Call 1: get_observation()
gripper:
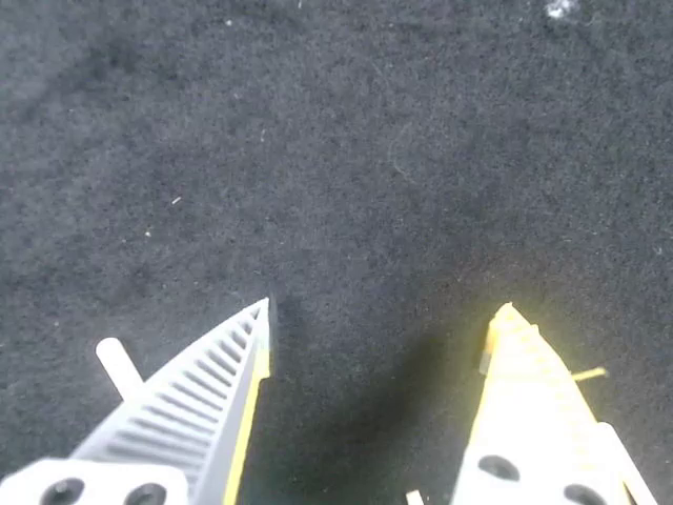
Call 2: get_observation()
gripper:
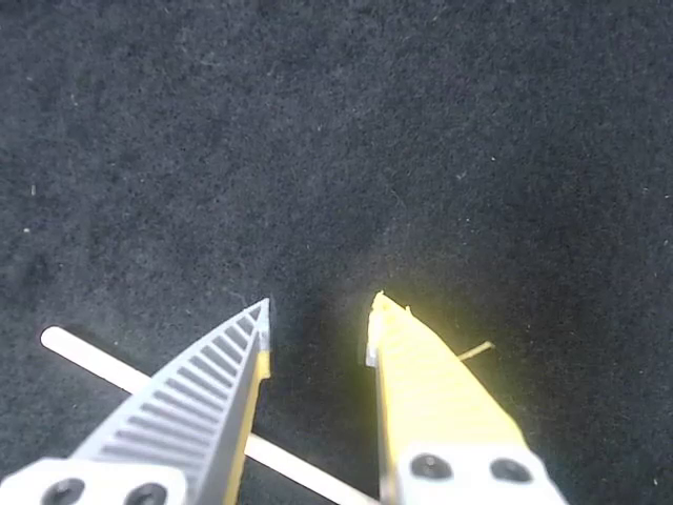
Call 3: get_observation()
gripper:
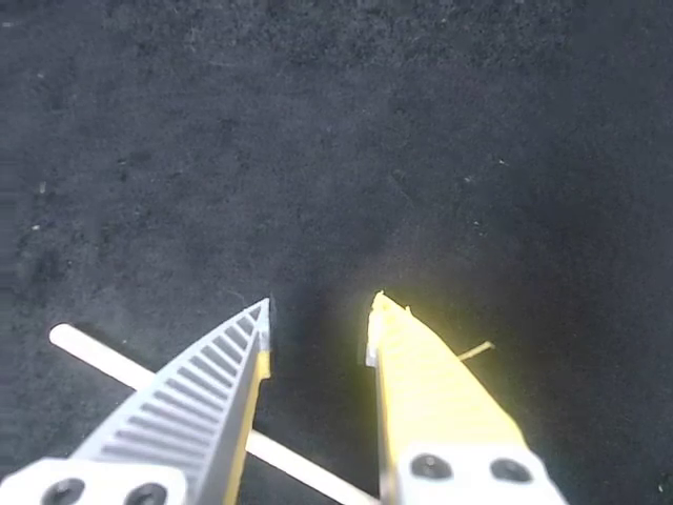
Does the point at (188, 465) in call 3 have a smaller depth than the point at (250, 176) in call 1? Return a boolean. true
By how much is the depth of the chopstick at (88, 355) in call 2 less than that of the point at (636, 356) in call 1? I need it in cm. 3
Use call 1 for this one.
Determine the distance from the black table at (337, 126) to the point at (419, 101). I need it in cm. 3
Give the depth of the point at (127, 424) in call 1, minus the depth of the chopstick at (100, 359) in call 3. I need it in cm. -7
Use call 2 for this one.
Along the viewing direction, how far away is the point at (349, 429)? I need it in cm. 16
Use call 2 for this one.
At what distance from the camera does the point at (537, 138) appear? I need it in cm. 16
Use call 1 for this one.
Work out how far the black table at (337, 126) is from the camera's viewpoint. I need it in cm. 14
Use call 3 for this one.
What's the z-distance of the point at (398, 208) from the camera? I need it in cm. 15
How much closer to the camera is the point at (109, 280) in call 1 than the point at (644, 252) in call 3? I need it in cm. 4
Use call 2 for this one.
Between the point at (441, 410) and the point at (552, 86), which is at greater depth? point at (552, 86)
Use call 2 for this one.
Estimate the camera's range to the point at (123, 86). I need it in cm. 15
